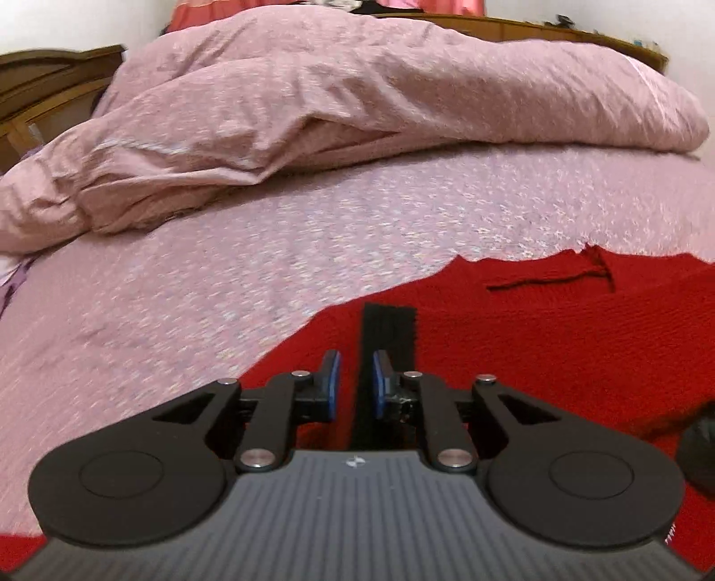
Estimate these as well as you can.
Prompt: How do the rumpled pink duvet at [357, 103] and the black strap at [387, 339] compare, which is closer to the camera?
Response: the black strap

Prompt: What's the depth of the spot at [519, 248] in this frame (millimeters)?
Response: around 288 mm

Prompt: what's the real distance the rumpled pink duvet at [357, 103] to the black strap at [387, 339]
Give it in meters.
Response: around 0.316 m

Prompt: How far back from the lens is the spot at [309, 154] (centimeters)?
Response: around 41.1 cm

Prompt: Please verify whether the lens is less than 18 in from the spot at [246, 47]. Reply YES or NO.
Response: NO

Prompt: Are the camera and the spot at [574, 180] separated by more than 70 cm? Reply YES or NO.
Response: NO

